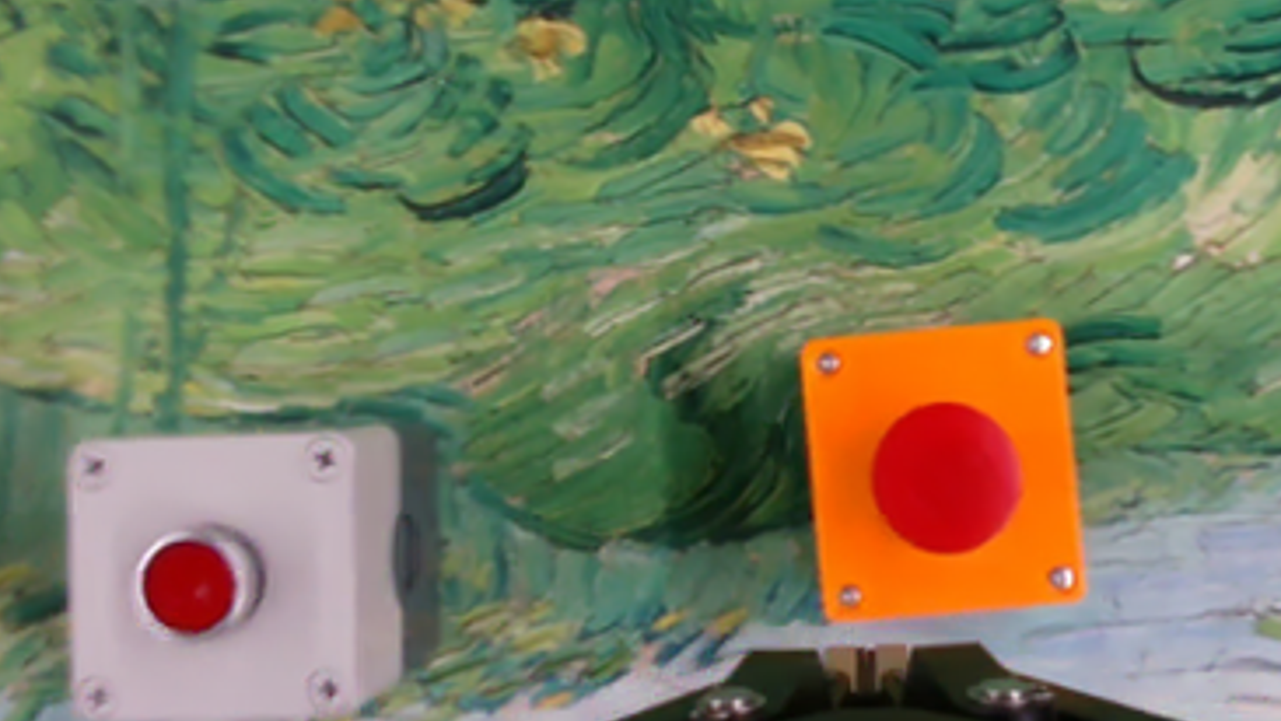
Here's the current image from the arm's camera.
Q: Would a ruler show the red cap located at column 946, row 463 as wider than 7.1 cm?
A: No.
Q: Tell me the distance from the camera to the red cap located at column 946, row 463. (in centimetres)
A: 41.2 cm.
